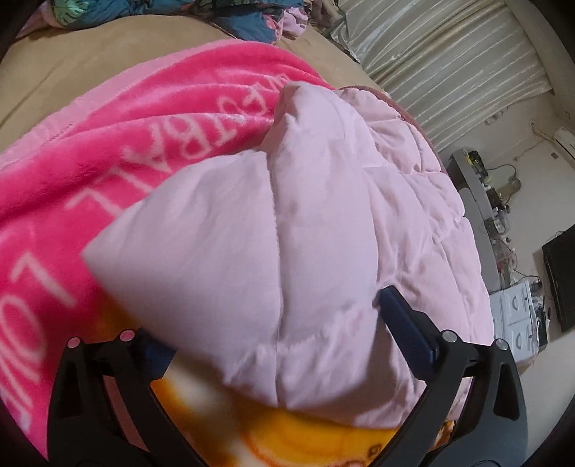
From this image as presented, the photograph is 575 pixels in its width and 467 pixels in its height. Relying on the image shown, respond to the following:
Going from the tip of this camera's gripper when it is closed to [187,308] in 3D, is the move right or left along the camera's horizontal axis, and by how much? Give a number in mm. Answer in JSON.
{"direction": "left", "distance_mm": 37}

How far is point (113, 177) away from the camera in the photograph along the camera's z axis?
112mm

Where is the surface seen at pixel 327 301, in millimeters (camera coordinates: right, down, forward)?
(17, 30, 88)

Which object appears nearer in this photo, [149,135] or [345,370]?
[345,370]

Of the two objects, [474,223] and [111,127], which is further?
[474,223]

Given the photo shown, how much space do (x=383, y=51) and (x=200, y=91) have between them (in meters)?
2.400

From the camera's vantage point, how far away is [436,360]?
5.6cm

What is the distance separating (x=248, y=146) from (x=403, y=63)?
2.432 metres

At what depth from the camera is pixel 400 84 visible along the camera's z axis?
1.755 meters

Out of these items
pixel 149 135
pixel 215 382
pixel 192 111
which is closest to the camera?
pixel 215 382

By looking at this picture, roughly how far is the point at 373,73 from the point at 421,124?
2.672ft

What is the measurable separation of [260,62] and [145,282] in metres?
0.343

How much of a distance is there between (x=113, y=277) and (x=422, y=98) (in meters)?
2.720

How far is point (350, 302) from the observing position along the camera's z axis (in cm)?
9.4

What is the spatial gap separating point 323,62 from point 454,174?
7.982 feet

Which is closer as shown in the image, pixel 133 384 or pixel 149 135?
pixel 133 384

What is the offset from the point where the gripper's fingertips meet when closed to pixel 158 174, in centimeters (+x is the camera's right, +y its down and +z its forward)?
(-9.3, -7.4, 0.7)

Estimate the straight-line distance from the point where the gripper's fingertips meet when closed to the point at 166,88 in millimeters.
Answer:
221

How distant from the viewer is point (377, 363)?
88 mm

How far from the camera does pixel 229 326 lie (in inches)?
2.99

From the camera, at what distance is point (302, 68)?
1.087ft

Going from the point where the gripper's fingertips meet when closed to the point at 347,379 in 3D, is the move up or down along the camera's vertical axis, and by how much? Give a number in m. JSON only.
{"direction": "down", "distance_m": 0.036}

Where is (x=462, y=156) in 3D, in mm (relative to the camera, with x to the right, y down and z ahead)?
(2104, -865, 1936)

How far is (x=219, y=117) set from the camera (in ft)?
0.580

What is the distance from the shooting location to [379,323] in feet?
0.322

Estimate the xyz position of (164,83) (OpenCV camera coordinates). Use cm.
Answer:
(-13.0, -15.5, 17.1)

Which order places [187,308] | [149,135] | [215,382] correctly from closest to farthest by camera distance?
[187,308] < [215,382] < [149,135]
